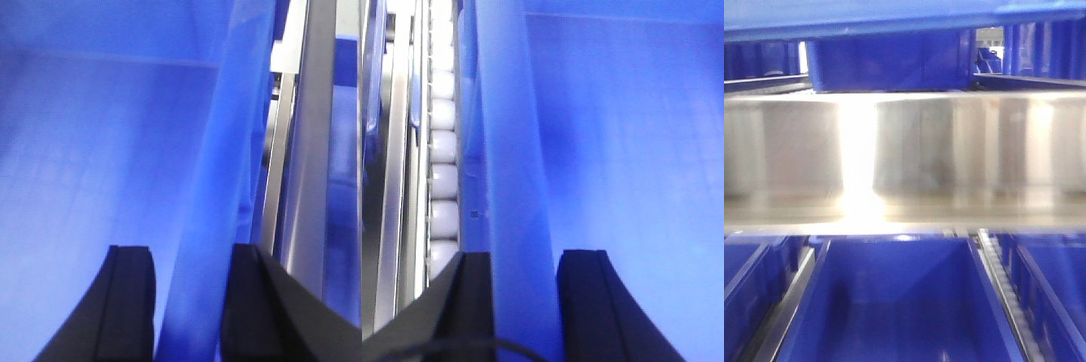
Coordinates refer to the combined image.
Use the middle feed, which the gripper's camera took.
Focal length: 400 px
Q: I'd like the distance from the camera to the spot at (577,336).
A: approx. 78mm
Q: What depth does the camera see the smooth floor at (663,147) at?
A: approx. 313mm
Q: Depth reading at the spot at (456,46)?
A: approx. 390mm
